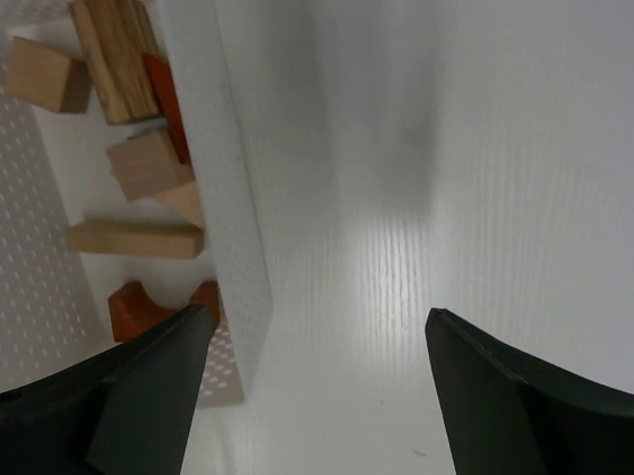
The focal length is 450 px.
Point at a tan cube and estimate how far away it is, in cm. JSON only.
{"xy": [45, 77], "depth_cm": 22.8}
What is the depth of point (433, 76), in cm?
24.8
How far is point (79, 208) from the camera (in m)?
0.284
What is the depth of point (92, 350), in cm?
29.1
